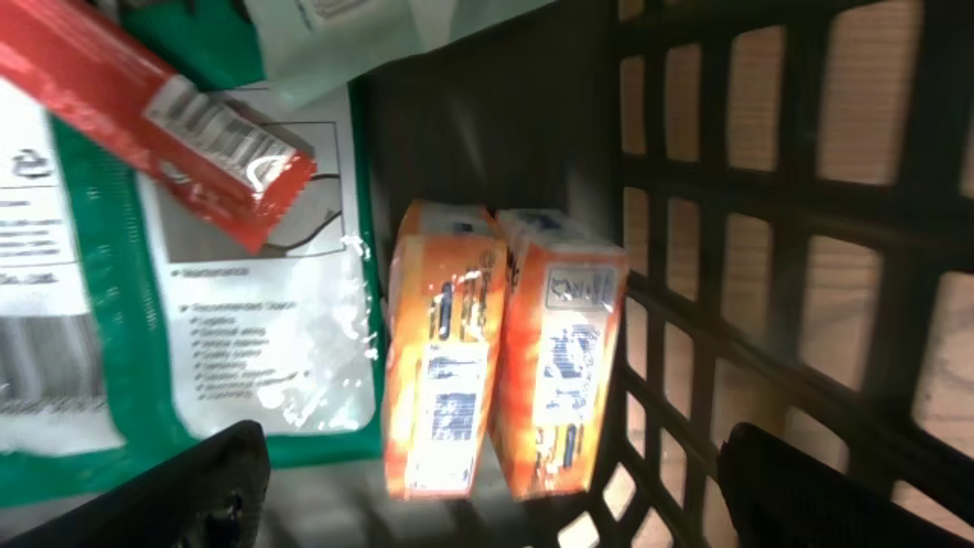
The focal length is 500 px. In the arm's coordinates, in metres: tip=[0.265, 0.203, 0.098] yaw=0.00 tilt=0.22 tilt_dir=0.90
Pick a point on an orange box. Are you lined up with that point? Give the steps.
Orange box: pixel (448, 286)
Spot straight below the gripper: (469, 368)
Gap right in the picture ≈ -0.005 m
Gap up in the picture ≈ 0.022 m
Picture right, in the arm's axes = (cos(yaw), sin(yaw)) = (cos(0.00), sin(0.00)) = (1.000, 0.000)
Picture up, in the arm's axes = (-sin(yaw), cos(yaw)) = (0.000, 1.000)
Move = gap right · picture right + gap up · picture up = -0.005 · (1.000, 0.000) + 0.022 · (0.000, 1.000) = (-0.005, 0.022) m
Goal = tip + move = (0.265, 0.203) + (-0.005, 0.022) = (0.260, 0.225) m
Length of the move = √((-0.005)² + 0.022²) = 0.023 m
Lined up (within 0.02 m)? 0.023 ≥ 0.02, so no
